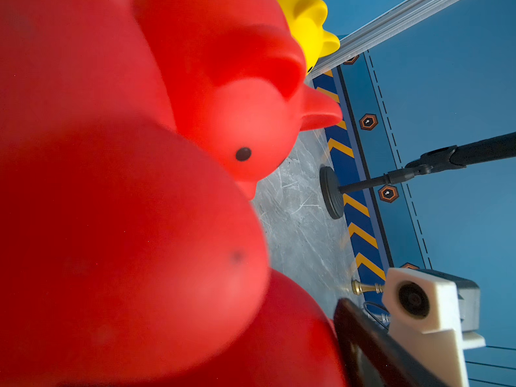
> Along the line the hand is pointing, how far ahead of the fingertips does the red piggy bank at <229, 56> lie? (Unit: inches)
About 1.0 inches, forward only.
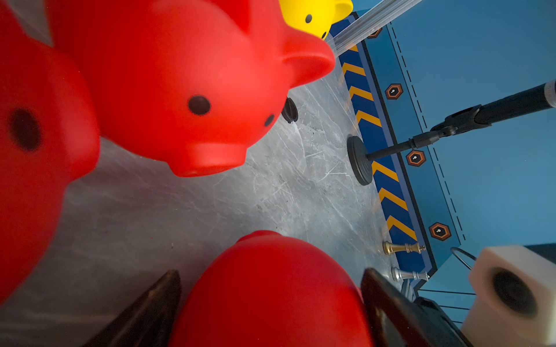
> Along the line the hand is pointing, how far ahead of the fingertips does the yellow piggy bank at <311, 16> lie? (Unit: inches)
About 7.4 inches, forward only.
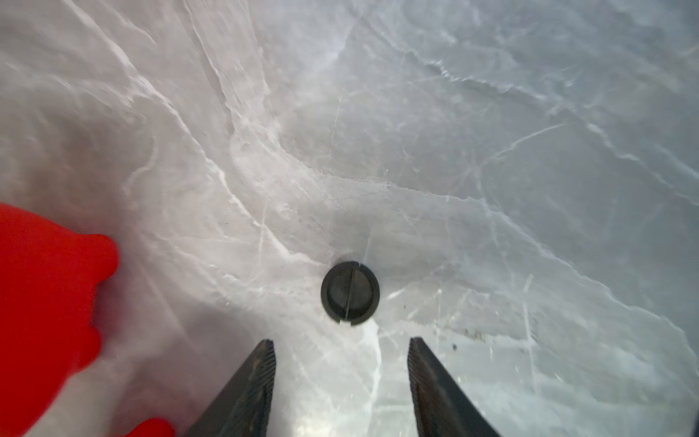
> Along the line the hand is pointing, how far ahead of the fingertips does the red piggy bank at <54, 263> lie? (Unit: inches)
About 1.2 inches, forward only.
